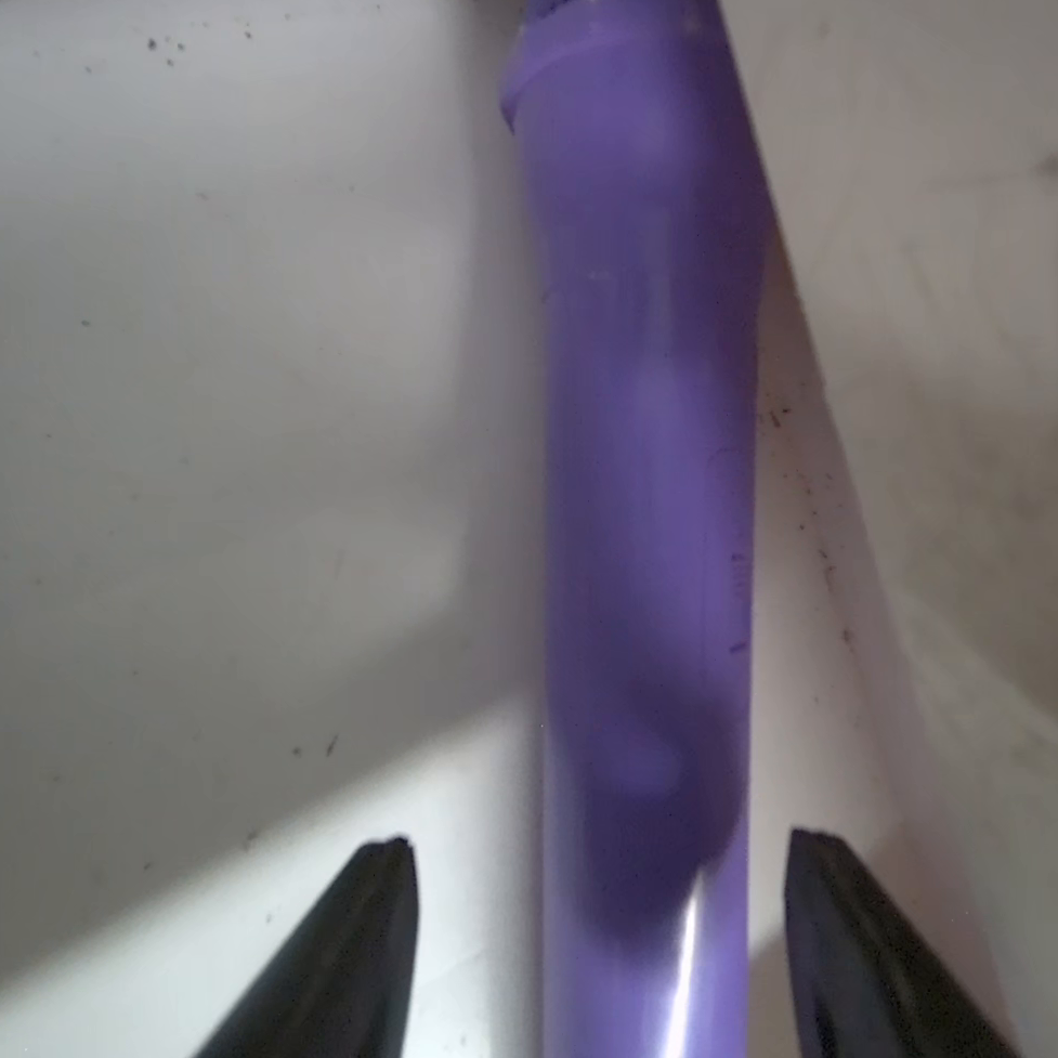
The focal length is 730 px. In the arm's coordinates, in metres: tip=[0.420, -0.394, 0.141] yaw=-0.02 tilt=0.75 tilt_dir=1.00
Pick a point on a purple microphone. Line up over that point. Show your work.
Purple microphone: at (618, 95)
Where the gripper would land: (545, 836)
Gap right in the picture ≈ -0.002 m
Gap up in the picture ≈ 0.095 m
Picture right, in the arm's axes = (cos(yaw), sin(yaw)) = (cos(-0.02), sin(-0.02)) = (1.000, -0.020)
Picture up, in the arm's axes = (-sin(yaw), cos(yaw)) = (0.020, 1.000)
Move = gap right × picture right + gap up × picture up = -0.002 × (1.000, -0.020) + 0.095 × (0.020, 1.000) = (0.000, 0.095) m
New position = tip + move = (0.420, -0.394) + (0.000, 0.095) = (0.420, -0.299) m
Length of the move = √(0.000² + 0.095²) = 0.095 m
Lined up to begin with (within 0.02 m)? 0.095 ≥ 0.02, so no
